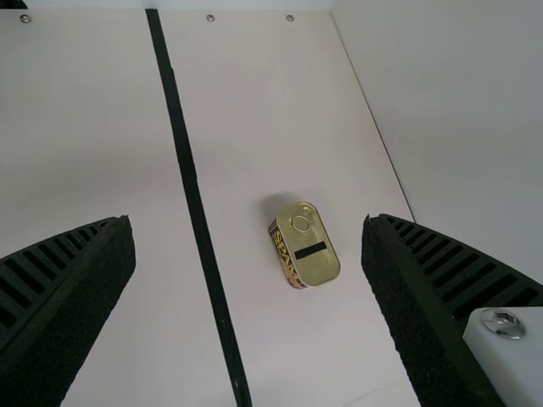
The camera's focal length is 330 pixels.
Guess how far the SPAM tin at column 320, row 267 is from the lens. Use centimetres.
38.9
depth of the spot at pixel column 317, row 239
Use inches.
15.8
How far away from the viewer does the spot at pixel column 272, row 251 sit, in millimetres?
430
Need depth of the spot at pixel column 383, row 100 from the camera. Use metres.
0.528
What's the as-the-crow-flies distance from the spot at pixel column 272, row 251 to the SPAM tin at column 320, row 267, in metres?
0.070
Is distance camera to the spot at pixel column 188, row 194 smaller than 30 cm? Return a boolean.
False
